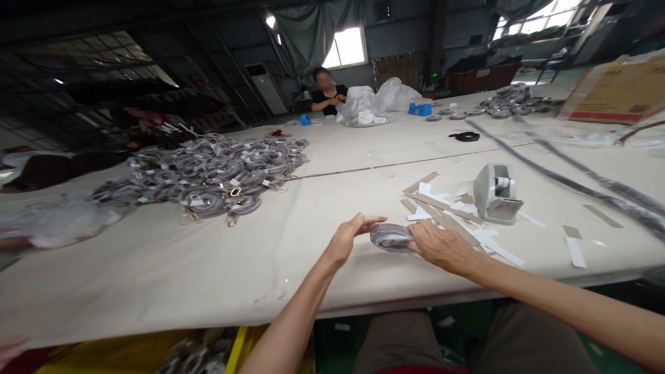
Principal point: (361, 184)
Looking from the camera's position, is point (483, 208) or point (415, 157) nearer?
point (483, 208)

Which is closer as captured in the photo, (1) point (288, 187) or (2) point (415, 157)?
(1) point (288, 187)

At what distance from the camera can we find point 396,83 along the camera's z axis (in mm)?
1388

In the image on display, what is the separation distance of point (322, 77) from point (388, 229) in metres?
1.903

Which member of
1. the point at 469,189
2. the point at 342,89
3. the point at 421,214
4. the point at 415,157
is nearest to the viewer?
the point at 421,214

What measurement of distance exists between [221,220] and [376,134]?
0.957 m

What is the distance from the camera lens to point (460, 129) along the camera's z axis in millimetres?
946

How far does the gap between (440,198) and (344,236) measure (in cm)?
36.8

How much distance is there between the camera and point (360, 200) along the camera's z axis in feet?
1.812

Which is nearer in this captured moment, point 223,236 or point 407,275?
point 407,275

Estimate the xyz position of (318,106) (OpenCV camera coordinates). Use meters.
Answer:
(-0.433, -1.043, 1.689)

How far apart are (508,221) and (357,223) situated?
38.5 cm

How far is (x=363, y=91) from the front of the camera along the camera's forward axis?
117.4 cm

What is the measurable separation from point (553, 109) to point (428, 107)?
0.676m

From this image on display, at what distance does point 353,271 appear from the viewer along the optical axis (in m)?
0.369

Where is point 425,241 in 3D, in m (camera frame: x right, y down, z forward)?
(0.104, 0.124, 0.271)

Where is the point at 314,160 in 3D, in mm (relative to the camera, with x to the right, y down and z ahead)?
(-243, -158, 859)

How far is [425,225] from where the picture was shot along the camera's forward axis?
29.6 cm

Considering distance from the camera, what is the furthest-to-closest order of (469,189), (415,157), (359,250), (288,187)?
1. (415,157)
2. (288,187)
3. (469,189)
4. (359,250)

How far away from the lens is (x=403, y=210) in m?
0.499

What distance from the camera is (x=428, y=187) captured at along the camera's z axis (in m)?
0.563

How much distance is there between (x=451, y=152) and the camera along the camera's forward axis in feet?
2.444

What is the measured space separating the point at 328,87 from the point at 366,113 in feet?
2.909
